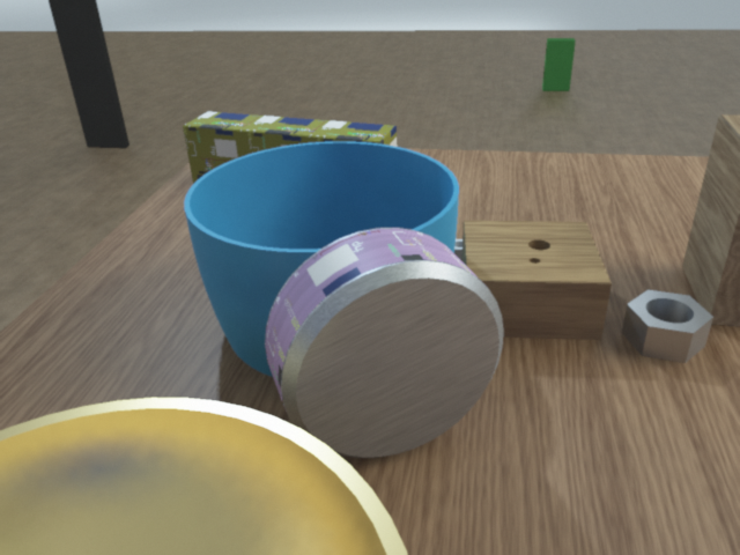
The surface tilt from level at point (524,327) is 90 degrees.
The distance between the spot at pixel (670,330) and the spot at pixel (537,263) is 6.7 centimeters.
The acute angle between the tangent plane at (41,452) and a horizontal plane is 71 degrees.
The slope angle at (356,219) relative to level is 82 degrees.
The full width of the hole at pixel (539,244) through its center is 1.1 centimeters.
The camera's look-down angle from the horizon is 31 degrees.
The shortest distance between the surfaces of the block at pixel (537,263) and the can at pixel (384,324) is 3.5 centimeters.
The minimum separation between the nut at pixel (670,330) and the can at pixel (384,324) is 8.6 centimeters.
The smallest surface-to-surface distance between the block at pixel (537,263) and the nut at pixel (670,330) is 1.1 centimeters.
